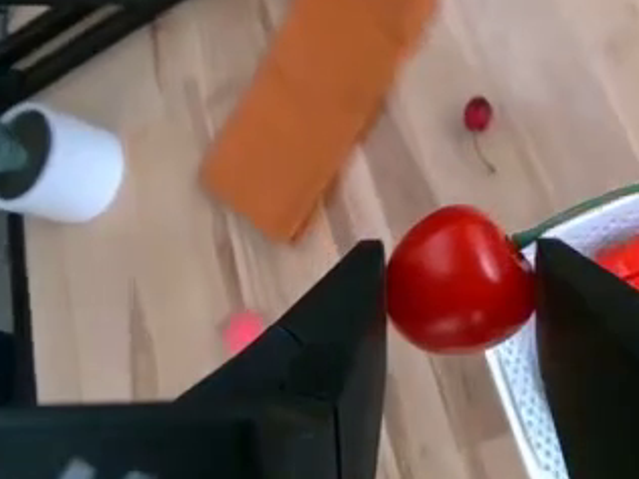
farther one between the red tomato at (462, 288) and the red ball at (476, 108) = red ball
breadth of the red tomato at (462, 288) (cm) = 2.2
